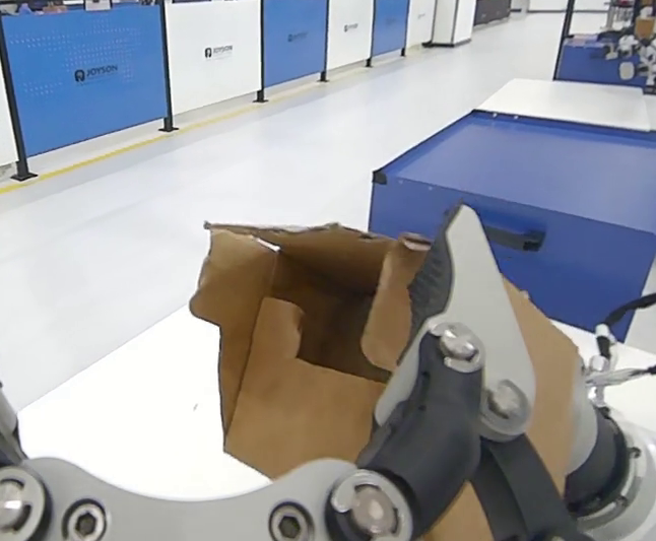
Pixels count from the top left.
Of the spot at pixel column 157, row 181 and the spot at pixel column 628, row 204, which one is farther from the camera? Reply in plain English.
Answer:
Probably the spot at pixel column 157, row 181.
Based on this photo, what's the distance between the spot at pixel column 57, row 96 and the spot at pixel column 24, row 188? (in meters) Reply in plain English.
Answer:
Roughly 0.68 m.
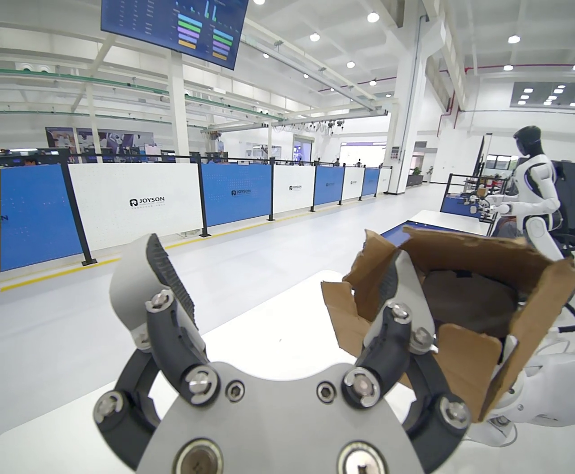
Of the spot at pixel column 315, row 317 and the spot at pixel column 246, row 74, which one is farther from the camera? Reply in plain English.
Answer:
Probably the spot at pixel column 246, row 74.
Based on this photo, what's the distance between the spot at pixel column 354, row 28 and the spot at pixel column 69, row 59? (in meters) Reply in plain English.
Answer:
Roughly 6.01 m.
